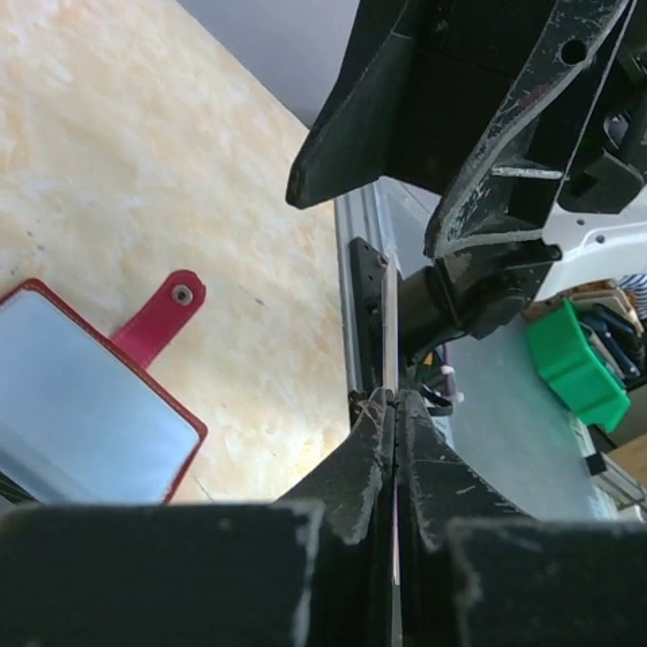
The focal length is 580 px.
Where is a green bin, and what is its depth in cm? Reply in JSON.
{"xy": [574, 374], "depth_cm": 82.6}
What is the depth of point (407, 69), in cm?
21.1
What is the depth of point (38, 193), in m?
0.276
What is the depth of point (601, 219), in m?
0.432
